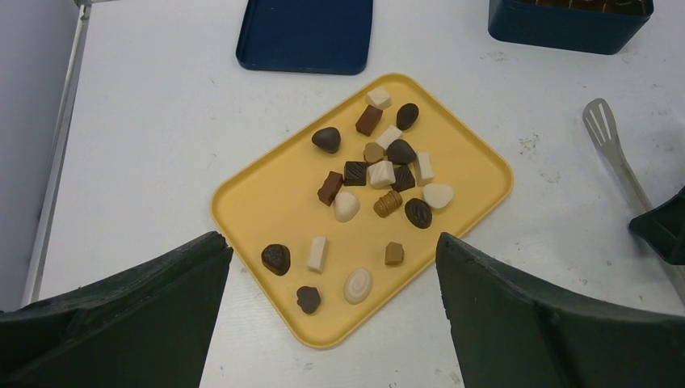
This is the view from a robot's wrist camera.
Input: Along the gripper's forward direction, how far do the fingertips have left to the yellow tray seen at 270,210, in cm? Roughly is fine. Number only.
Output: 16
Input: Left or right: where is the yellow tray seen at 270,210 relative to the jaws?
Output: left
